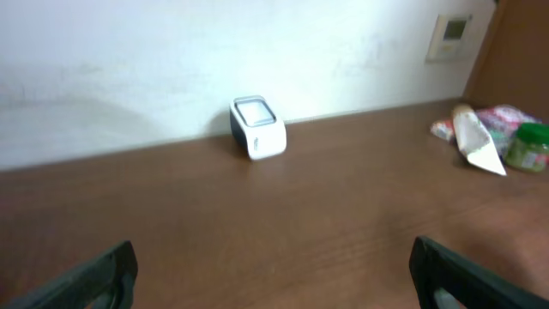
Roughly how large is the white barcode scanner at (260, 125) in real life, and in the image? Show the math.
Actual span ≈ 11.7 cm
Edge pixels: (231, 132), (282, 121)
Apparent span = √((282 - 231)² + (132 - 121)²) = 52 px
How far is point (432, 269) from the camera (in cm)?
8.0
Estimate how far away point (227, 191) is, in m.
0.489
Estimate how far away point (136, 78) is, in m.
0.543
